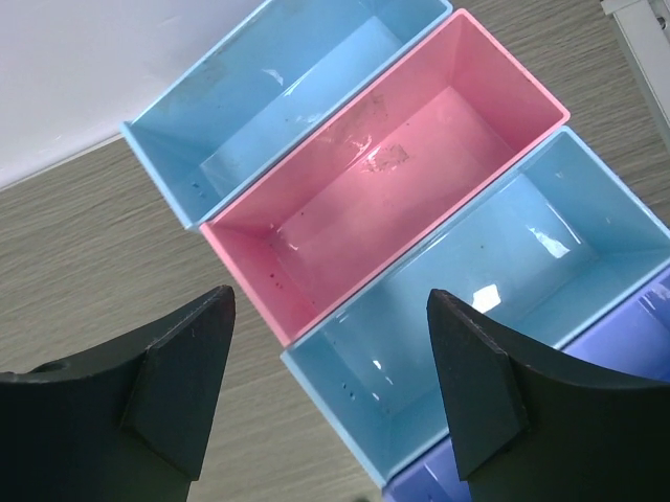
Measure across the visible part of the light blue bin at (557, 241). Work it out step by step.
Real span ≈ 16.4 cm
Opposite edges: (329, 419), (626, 187)
Span in the image = √((626 − 329)² + (419 − 187)²) = 377 px
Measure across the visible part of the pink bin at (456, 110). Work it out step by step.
Real span ≈ 16.3 cm
Opposite edges: (242, 286), (516, 62)
Span in the image = √((516 − 242)² + (286 − 62)²) = 354 px
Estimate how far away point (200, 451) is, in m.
0.115
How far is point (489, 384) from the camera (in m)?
0.091
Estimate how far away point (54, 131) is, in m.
0.288
